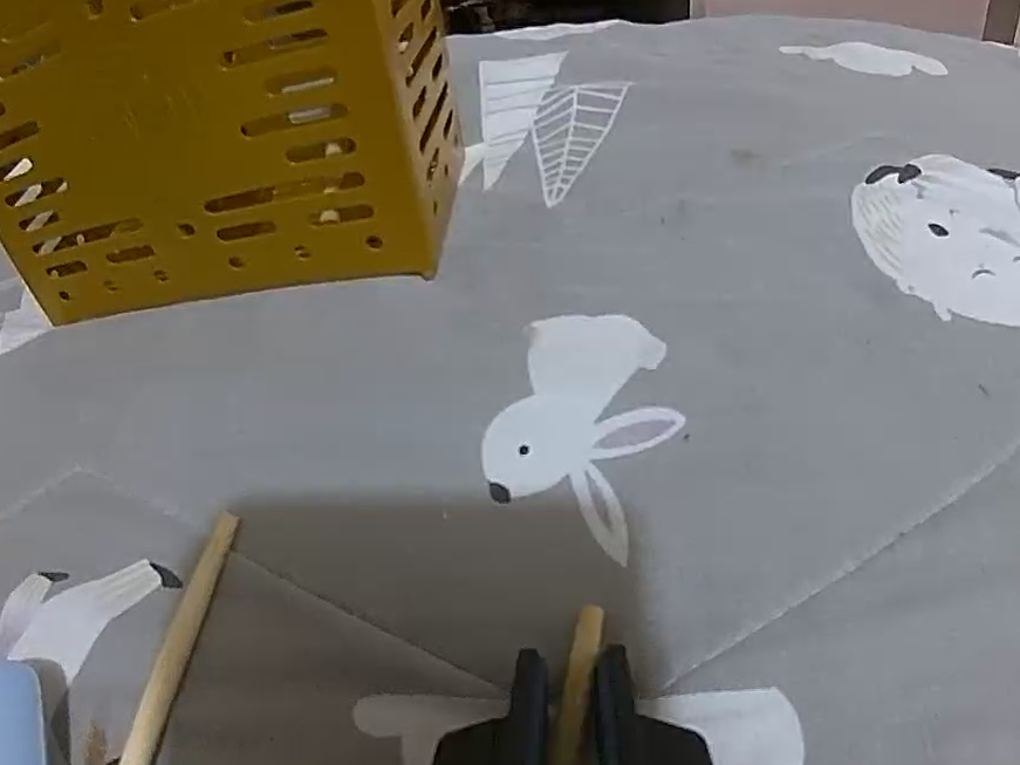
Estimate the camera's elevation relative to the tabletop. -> 12 cm
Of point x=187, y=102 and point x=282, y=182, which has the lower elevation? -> point x=282, y=182
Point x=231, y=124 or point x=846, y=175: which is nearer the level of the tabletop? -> point x=846, y=175
